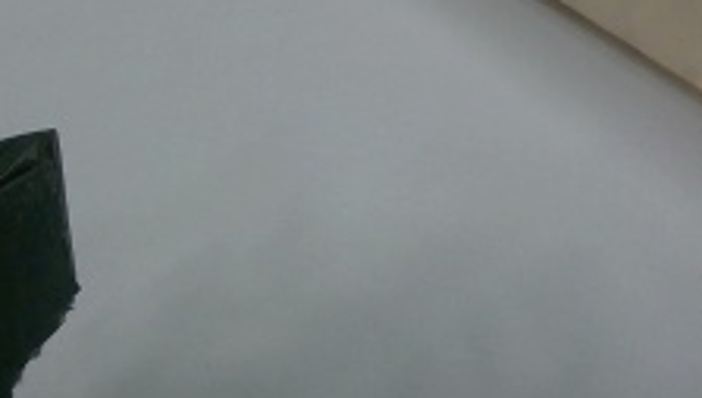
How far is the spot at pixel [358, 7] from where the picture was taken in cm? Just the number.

26.3

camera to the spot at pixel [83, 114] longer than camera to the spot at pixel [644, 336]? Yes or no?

yes

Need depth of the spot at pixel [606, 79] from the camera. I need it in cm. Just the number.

23.9

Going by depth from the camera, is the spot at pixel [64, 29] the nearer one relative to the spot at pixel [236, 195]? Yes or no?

no

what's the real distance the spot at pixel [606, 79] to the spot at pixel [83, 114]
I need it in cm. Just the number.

18.4

